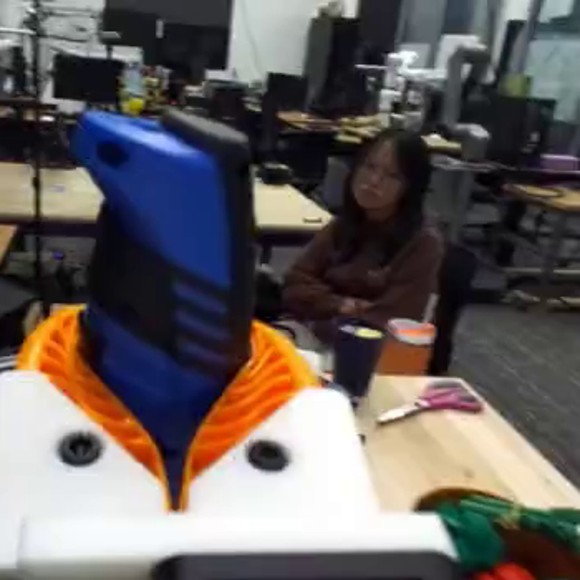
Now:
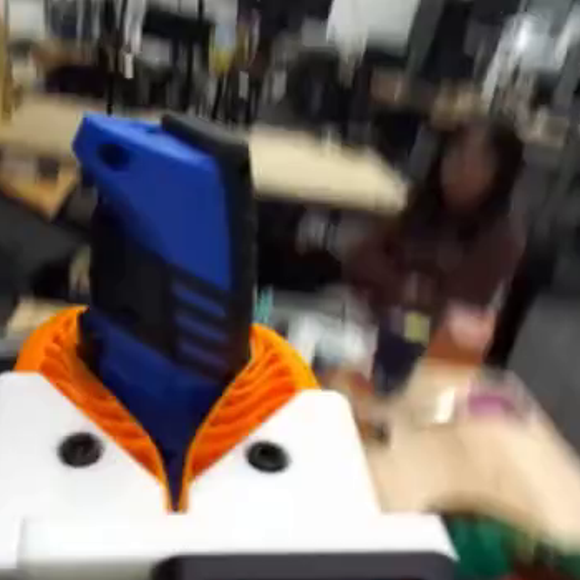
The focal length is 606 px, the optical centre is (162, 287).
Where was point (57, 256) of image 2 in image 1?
[13, 307]
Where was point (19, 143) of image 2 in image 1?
out of view
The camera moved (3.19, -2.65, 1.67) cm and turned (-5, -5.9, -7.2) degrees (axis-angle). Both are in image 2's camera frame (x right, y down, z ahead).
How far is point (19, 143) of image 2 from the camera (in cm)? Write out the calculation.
Same point in image 1: out of view, so can't triangulate
Estimated depth ≈ 220.8 cm
